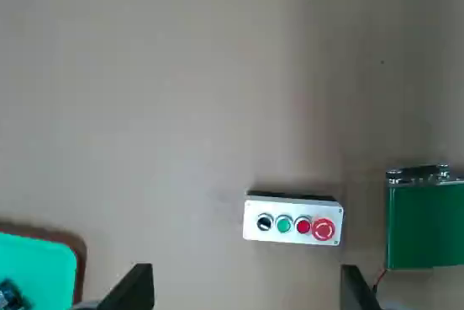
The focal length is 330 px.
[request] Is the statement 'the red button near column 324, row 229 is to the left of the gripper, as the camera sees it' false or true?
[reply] false
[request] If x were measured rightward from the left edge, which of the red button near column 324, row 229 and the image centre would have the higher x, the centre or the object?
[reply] the object
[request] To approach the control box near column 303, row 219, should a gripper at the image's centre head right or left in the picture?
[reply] right
